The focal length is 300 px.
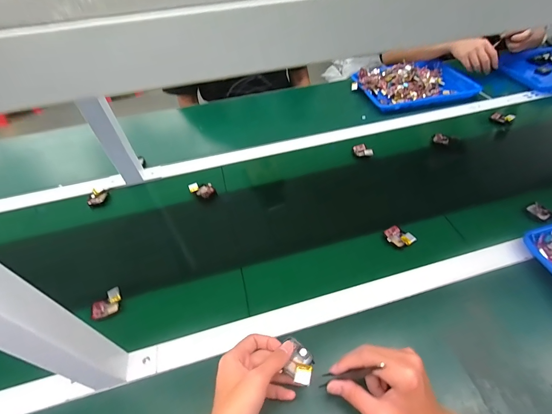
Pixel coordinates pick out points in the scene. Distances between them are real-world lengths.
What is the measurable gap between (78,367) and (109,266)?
1.660 feet

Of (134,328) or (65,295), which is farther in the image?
(65,295)

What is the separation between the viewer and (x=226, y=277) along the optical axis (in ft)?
2.157

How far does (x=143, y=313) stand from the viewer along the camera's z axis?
55.7 centimetres

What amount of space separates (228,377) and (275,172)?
0.970 meters

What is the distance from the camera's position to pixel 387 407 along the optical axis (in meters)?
0.302

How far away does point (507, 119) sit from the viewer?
0.773m

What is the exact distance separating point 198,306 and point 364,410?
0.398 metres

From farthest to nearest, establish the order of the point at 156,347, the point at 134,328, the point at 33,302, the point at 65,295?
the point at 65,295, the point at 134,328, the point at 156,347, the point at 33,302

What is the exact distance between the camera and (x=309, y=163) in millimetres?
1213

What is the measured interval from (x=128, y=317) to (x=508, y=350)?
1.998 feet

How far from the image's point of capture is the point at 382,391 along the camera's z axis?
0.335m

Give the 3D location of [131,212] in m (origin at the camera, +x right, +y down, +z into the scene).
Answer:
(-0.352, 0.014, 0.757)

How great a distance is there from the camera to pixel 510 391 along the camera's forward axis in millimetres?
355

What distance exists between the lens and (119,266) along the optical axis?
830mm

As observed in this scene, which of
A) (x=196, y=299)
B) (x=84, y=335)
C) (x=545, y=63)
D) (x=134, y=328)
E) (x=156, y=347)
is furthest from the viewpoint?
(x=545, y=63)

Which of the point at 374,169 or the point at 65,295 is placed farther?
the point at 374,169

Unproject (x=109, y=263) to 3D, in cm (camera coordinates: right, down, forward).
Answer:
(-43.8, 15.2, 81.7)

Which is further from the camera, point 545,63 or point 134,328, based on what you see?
point 545,63

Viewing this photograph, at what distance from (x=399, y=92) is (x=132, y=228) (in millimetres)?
842

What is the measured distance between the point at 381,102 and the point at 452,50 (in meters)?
0.317

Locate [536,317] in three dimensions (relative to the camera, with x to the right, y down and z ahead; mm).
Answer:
(395, 166, 415)

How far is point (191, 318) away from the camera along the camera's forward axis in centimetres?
60.3
